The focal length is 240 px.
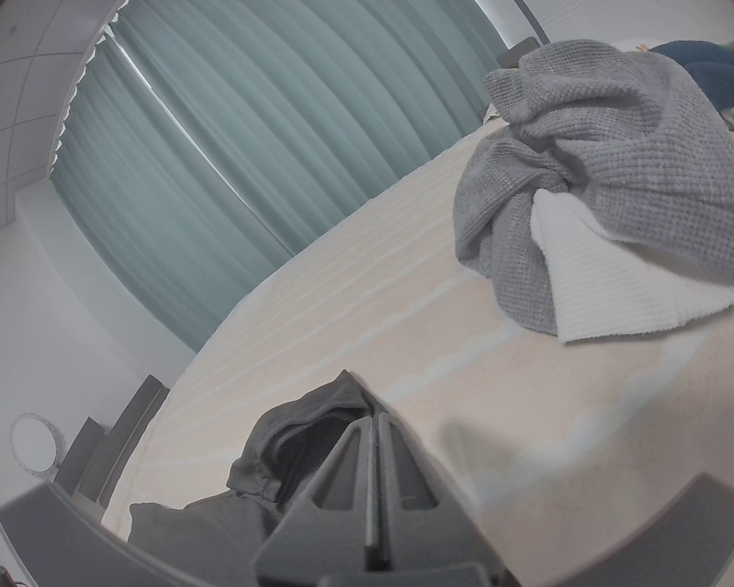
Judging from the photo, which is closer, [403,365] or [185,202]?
[403,365]

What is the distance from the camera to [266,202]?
130.3 cm

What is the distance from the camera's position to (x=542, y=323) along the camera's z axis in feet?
0.352

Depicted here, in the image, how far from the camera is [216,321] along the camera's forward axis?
6.014 ft

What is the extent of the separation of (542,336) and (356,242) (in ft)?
1.459

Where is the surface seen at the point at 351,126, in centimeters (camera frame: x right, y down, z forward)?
(-8.3, -87.3, 107.7)

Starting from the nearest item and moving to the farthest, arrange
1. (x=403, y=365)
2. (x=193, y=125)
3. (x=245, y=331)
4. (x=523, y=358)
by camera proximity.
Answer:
(x=523, y=358) → (x=403, y=365) → (x=245, y=331) → (x=193, y=125)

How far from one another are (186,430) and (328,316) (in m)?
0.378

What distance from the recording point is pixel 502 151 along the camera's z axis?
150mm

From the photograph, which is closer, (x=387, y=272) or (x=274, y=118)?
(x=387, y=272)

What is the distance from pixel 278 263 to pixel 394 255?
4.413ft

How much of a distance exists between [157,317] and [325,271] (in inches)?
93.61

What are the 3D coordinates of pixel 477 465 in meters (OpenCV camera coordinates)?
(0.052, 0.080, 0.088)

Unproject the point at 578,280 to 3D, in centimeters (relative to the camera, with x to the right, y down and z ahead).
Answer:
(10.2, -0.7, 9.0)

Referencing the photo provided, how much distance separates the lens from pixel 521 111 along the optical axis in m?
0.118

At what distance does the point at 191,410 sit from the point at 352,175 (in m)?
1.243

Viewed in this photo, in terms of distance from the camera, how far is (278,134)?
109.6cm

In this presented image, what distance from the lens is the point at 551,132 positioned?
0.099 metres

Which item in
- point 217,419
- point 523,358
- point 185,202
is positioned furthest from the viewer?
point 185,202

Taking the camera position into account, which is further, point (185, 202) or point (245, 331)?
point (185, 202)

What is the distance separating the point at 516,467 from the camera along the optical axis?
7.7 centimetres

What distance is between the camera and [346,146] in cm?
113.4

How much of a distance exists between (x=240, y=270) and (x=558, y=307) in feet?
5.816
